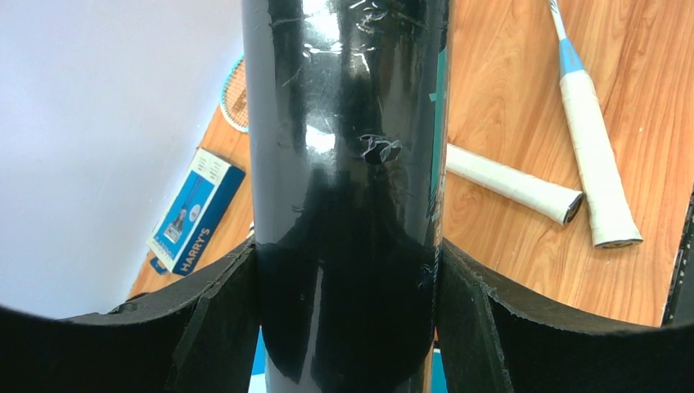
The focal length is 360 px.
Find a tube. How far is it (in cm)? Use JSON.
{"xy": [348, 57], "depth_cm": 8.6}
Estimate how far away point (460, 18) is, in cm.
44.2
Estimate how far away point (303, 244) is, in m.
0.100
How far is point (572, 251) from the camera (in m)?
0.292
